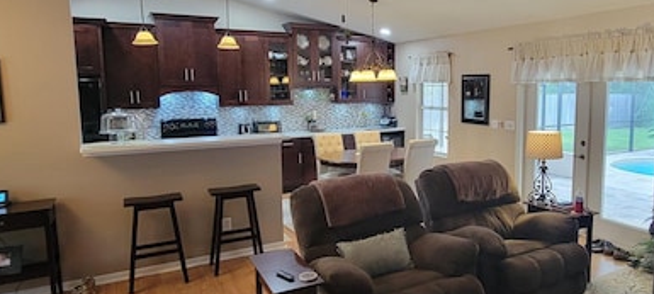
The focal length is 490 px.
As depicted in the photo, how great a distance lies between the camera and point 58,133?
4.09 meters

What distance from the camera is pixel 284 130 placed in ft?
25.7

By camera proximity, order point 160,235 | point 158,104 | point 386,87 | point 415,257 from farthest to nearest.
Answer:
point 386,87
point 158,104
point 160,235
point 415,257

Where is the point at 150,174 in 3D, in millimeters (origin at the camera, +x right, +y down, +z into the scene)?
(-1456, 225, 4382)

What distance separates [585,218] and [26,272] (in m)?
4.23

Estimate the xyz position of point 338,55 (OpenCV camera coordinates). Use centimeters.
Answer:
(22, -145, 776)

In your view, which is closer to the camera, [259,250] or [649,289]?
[649,289]

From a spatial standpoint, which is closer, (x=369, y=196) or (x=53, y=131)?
(x=369, y=196)

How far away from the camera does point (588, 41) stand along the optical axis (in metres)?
4.50

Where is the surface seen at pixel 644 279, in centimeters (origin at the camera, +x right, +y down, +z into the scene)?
(263, 110, 378)

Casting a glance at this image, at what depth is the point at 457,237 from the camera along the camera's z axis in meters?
3.24

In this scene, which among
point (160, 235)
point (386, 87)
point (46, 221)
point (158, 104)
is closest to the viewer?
point (46, 221)

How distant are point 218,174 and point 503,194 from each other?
2521 millimetres

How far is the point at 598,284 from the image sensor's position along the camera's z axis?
374 cm

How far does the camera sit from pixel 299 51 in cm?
752

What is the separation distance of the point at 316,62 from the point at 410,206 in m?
4.59

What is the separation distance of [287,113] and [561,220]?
5011 mm

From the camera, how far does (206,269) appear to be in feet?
14.8

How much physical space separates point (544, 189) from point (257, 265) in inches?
114

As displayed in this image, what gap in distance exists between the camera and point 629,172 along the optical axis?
14.5 feet

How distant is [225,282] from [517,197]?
2521 millimetres

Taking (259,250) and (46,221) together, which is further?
(259,250)

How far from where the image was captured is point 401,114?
26.5 ft
